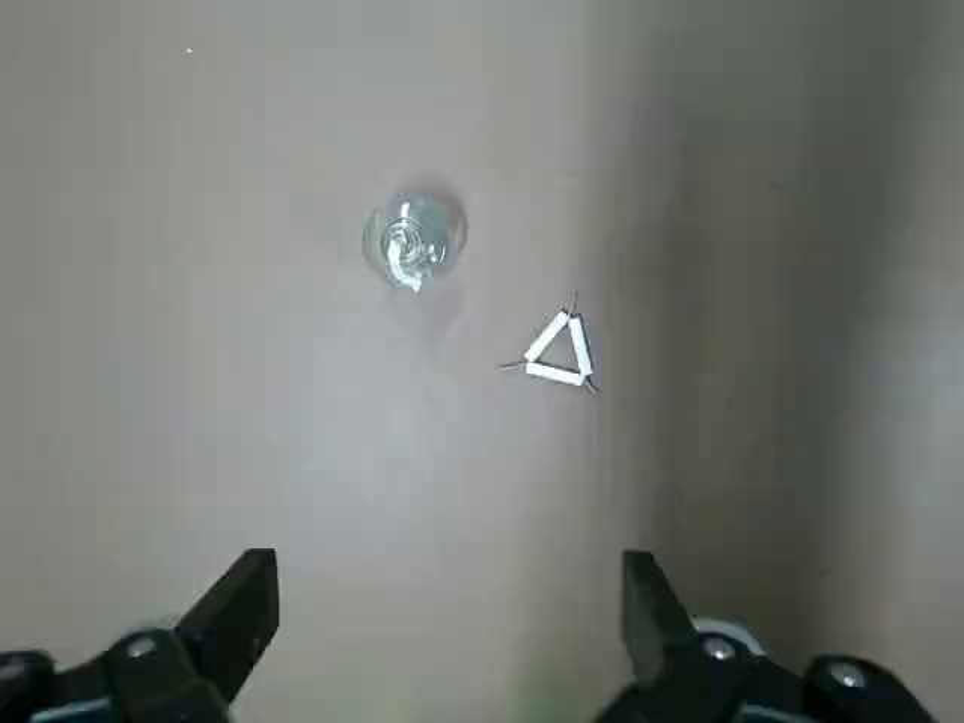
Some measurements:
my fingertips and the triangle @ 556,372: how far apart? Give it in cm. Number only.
42
